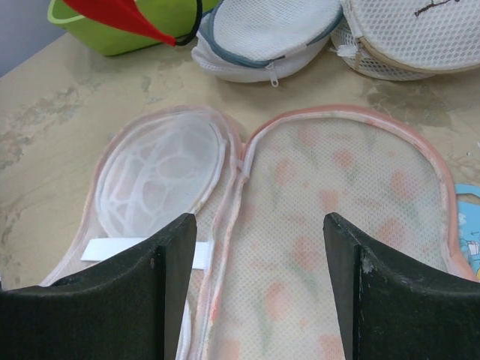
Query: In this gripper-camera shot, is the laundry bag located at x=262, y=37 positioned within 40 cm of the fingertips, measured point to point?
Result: Yes
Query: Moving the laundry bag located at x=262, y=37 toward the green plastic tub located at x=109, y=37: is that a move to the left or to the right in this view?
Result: left
